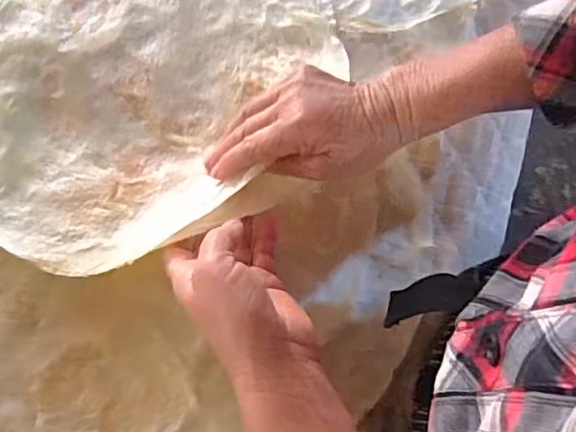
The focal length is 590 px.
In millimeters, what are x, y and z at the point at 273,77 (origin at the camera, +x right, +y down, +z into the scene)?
(-14, -119, 504)

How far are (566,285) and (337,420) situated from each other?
0.450 ft

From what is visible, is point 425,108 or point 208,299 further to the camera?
point 425,108

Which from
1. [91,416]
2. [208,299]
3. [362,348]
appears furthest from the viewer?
[362,348]

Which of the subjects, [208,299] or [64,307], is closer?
[208,299]

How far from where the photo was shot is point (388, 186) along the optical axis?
49.4 cm

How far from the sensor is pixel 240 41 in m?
0.521

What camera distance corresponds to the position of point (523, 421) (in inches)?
9.48

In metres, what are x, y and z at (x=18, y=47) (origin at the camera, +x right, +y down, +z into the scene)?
(-0.224, -0.141, 0.464)

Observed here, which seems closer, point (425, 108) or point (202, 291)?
point (202, 291)

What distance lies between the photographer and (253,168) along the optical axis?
40.8cm

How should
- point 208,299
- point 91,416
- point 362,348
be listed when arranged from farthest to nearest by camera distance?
1. point 362,348
2. point 91,416
3. point 208,299

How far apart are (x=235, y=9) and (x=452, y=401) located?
1.269 feet

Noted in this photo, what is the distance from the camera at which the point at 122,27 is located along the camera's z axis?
0.499m

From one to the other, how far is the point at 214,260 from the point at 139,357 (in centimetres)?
11.7

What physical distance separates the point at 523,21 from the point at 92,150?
0.319 meters

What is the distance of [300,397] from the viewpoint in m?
0.321

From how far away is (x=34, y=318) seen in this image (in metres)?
0.407

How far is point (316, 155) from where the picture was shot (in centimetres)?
40.4

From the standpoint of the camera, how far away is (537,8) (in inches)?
15.41

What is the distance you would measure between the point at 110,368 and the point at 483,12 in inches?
18.38

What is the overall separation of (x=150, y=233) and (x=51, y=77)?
16.6 centimetres

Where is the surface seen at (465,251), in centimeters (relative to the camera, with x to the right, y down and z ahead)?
(13.7, 2.7, 48.2)
